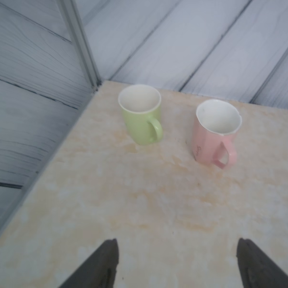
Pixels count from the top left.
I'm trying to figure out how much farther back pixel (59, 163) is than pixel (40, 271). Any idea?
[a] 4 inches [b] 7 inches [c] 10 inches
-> [a] 4 inches
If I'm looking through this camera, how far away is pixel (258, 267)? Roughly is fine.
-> 2 inches
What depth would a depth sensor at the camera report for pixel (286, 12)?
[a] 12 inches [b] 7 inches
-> [a] 12 inches
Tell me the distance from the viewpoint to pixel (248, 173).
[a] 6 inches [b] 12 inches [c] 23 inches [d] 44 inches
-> [b] 12 inches
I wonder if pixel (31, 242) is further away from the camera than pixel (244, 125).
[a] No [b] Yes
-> [a] No
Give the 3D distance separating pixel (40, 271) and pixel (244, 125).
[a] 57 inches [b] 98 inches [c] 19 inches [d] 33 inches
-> [c] 19 inches
